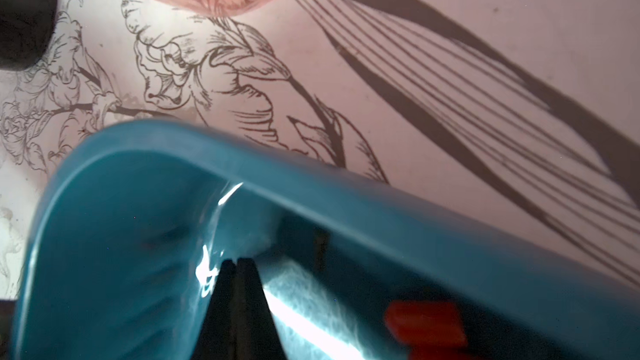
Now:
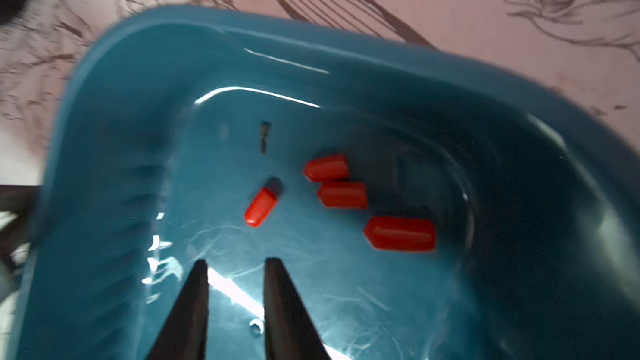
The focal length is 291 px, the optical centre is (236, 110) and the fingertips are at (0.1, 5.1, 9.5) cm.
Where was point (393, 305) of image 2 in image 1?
out of view
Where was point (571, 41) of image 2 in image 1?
out of view
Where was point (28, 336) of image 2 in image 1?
out of view
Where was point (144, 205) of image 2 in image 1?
[164, 311]
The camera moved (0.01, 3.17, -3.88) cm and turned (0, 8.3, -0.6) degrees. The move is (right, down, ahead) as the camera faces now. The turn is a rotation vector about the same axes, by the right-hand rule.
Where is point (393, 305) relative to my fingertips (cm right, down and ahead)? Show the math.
Match in image 1: out of view, so can't triangulate
Depth by eye: about 11.8 cm
Right of the camera: about 6.4 cm
Down from the camera: about 7.4 cm
From the fingertips = (right, down, depth) - fingertips = (6.4, 7.4, 11.8) - (0.1, 5.1, 9.5) = (6.3, 2.3, 2.3) cm
Between the fingers? no
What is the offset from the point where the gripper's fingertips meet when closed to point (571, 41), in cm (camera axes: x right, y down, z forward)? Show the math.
Match in image 1: out of view, so can't triangulate
Depth by eye: about 10.1 cm
Right of the camera: about 11.7 cm
Down from the camera: about -2.2 cm
From the fingertips = (right, down, depth) - fingertips = (11.7, -2.2, 10.1) - (0.1, 5.1, 9.5) = (11.6, -7.3, 0.6) cm
Between the fingers? no
